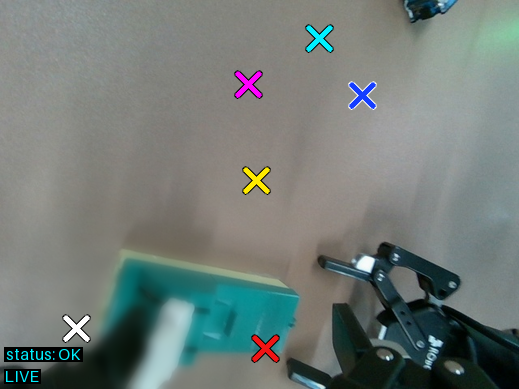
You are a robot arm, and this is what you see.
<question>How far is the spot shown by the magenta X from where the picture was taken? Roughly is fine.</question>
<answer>Approximately 0.21 metres</answer>
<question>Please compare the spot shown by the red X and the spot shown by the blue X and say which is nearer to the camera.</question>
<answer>The spot shown by the red X</answer>
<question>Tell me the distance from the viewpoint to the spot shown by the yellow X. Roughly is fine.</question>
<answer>Approximately 0.22 metres</answer>
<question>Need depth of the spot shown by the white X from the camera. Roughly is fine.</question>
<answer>Approximately 0.18 metres</answer>
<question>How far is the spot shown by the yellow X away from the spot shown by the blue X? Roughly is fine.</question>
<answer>Approximately 0.12 metres</answer>
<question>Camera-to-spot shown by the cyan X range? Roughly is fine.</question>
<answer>Approximately 0.23 metres</answer>
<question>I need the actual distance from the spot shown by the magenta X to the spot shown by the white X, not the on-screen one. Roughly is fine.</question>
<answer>Approximately 0.18 metres</answer>
